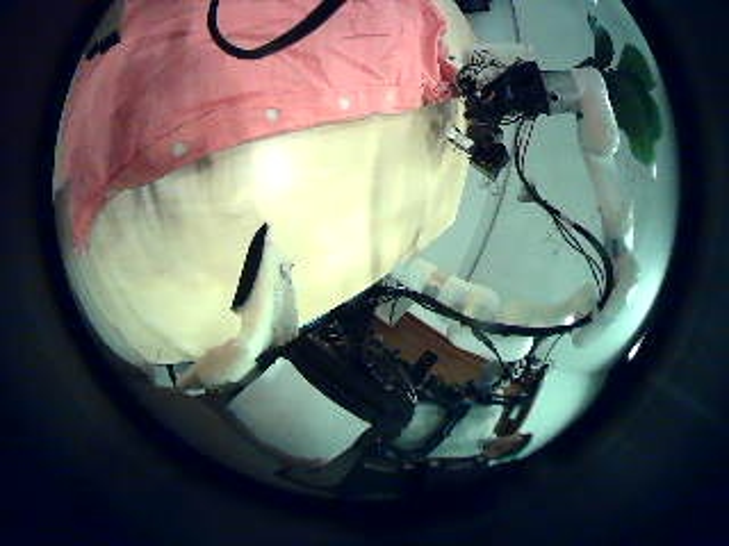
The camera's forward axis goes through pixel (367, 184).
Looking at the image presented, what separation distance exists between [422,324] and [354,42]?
1859mm

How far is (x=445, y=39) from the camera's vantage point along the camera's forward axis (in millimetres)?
307

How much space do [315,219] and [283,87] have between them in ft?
0.499

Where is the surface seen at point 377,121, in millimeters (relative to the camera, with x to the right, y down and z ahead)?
(14, -89, 236)

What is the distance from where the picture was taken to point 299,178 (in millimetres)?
180

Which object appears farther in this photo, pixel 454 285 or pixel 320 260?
pixel 454 285

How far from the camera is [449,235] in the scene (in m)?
1.173

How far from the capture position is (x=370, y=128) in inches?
9.10

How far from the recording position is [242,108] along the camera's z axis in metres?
0.103

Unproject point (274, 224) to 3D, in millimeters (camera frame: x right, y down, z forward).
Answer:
(-101, 44, 172)

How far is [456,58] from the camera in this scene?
14.38 inches

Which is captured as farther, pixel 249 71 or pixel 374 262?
pixel 374 262

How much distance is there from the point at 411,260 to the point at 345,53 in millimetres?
499

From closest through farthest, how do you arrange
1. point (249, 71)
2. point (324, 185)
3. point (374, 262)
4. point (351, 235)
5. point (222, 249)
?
point (249, 71), point (222, 249), point (324, 185), point (351, 235), point (374, 262)

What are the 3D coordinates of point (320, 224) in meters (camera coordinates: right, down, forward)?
(-0.061, 0.052, 0.216)

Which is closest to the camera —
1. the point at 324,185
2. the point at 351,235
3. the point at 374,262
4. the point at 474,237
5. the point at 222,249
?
the point at 222,249

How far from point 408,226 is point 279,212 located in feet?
0.995

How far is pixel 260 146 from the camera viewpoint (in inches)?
5.63

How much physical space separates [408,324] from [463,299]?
4.443 feet

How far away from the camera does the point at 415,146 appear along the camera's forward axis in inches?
12.75

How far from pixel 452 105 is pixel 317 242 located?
0.443m

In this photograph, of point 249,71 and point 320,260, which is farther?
point 320,260

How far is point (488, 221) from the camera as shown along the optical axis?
968mm
